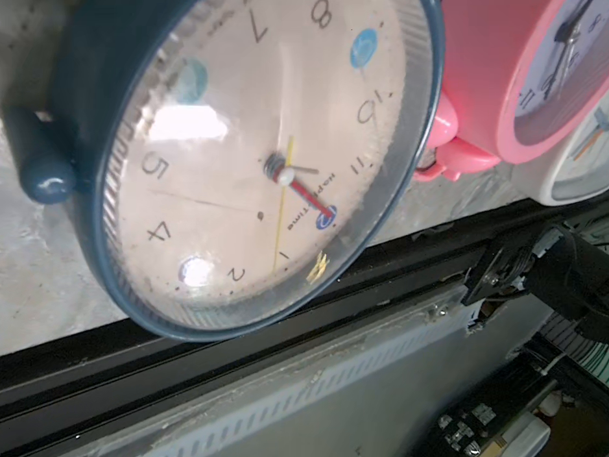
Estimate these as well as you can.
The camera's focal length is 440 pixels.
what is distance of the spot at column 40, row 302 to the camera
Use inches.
Roughly 5.6 inches

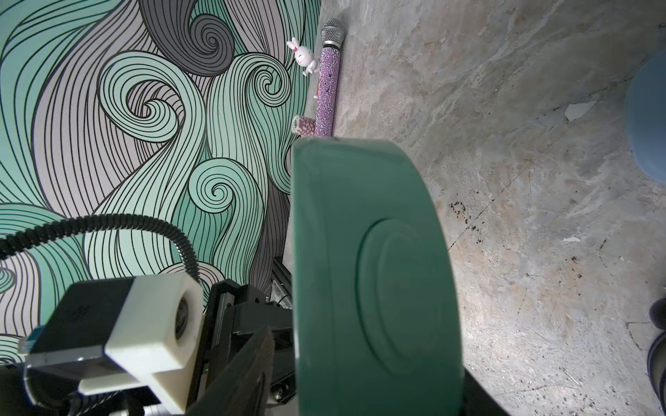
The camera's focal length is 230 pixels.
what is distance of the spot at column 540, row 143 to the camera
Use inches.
Roughly 9.2 inches

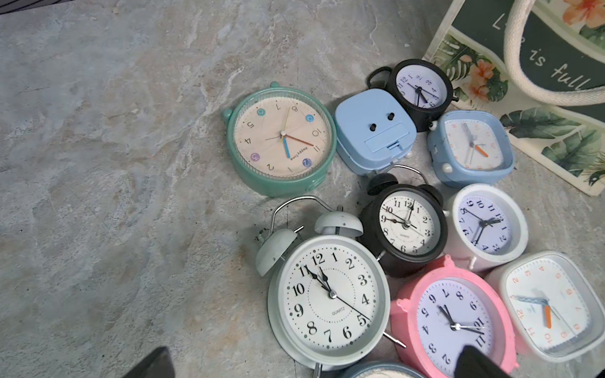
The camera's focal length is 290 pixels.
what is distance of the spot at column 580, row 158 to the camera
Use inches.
Roughly 14.0 inches

